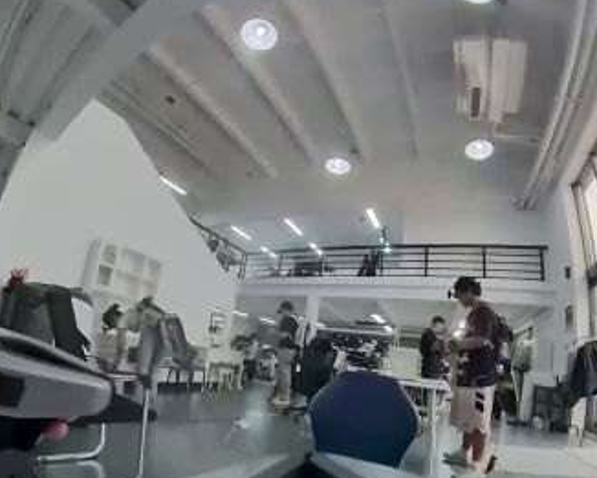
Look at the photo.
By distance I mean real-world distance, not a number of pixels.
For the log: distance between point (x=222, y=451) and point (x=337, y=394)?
141 cm
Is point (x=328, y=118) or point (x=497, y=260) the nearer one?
point (x=497, y=260)
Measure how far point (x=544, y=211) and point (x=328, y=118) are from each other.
494 cm
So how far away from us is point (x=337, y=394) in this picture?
99 cm
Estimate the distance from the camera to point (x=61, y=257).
277 cm
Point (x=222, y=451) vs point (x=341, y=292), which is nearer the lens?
point (x=222, y=451)
